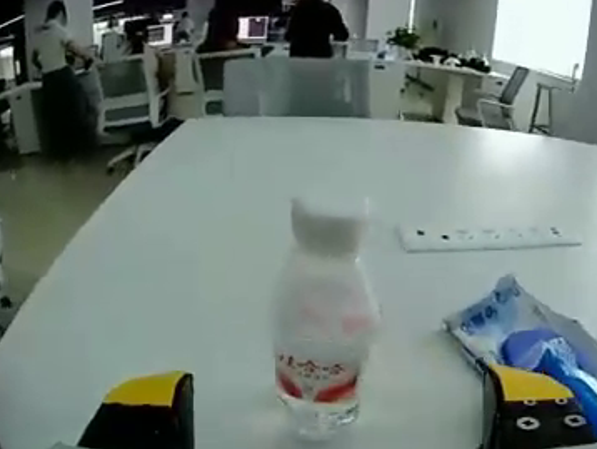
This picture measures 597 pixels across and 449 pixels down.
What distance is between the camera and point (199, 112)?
235.6 cm

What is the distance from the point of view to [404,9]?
473.0 cm

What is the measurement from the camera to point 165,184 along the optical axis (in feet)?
1.846

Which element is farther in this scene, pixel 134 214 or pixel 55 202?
pixel 55 202

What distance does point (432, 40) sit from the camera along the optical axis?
5.053 meters

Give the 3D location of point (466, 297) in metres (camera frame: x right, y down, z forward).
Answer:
(0.171, 0.077, 0.328)

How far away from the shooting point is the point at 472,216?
0.467 metres

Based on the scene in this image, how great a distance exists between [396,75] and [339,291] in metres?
3.214

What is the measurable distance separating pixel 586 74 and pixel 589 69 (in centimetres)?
6.2

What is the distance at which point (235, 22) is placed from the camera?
2.068 metres

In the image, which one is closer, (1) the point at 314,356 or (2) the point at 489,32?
(1) the point at 314,356

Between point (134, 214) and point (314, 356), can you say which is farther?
point (134, 214)

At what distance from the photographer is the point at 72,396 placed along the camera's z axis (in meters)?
0.225

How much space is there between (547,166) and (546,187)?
16.2 cm

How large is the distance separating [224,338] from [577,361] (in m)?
0.324

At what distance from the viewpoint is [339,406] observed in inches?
7.01

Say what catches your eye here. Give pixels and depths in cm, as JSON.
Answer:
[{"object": "worktop", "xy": [212, 207], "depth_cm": 49.1}, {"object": "small drink bottle", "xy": [324, 332], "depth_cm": 14.8}]

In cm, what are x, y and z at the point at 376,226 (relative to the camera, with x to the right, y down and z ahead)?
(10.1, 0.2, 45.1)
